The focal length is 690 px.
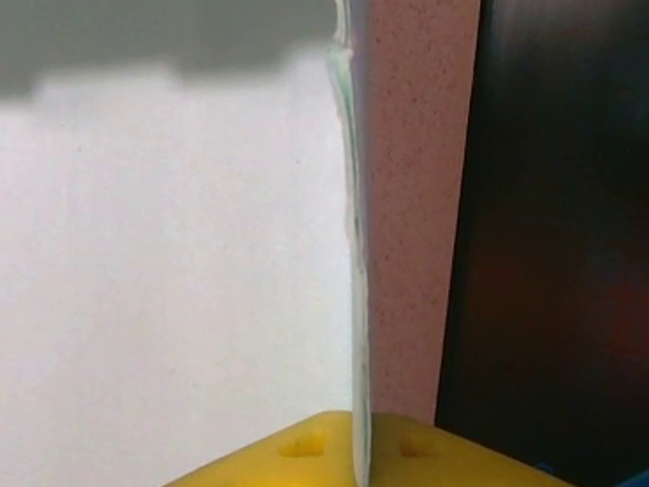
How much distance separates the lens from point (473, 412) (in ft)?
1.898

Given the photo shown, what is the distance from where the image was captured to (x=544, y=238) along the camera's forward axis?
1.730 ft

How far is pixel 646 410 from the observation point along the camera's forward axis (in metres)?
0.513

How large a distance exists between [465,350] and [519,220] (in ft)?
0.390

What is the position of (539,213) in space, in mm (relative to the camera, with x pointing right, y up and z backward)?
(166, 23, -527)

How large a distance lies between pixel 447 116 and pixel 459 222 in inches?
4.60

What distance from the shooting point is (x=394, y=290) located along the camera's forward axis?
1.425ft

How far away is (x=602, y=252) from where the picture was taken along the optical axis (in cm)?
50.9

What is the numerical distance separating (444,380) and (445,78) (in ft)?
0.868

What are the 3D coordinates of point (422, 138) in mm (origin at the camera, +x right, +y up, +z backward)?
(63, 67, -432)

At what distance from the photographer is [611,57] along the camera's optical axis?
19.01 inches

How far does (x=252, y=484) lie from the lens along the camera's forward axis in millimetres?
75

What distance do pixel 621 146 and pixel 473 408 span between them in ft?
0.799

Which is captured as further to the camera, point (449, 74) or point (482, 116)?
point (482, 116)

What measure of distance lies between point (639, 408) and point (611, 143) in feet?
0.658

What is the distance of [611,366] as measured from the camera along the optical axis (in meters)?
0.520

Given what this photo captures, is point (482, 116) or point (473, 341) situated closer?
point (482, 116)

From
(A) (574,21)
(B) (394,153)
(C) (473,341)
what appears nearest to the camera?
(B) (394,153)

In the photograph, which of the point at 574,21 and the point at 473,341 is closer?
the point at 574,21

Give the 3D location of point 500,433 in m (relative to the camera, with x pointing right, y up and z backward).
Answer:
(0.145, -0.155, -0.571)

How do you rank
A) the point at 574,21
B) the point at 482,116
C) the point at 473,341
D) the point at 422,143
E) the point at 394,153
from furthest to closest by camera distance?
the point at 473,341, the point at 482,116, the point at 574,21, the point at 422,143, the point at 394,153

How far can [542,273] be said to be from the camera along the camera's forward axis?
0.533 meters

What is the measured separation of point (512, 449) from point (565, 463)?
0.042 m
